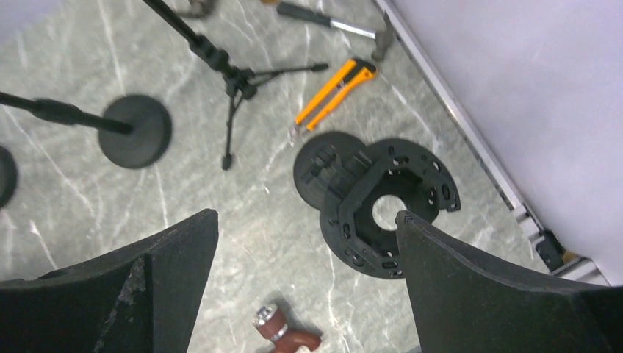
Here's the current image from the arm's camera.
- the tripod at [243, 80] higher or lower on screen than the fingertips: higher
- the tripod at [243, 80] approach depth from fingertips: 10.1 inches
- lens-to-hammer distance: 16.7 inches
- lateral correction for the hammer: right
